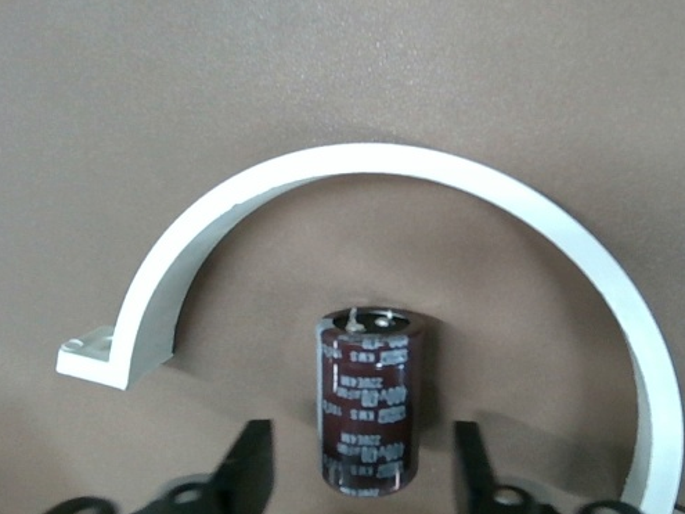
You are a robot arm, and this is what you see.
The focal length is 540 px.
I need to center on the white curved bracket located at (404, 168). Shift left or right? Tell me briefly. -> To grasp the white curved bracket located at (404, 168), the jaws have to slide right.
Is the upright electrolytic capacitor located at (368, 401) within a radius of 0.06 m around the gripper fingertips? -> Yep.
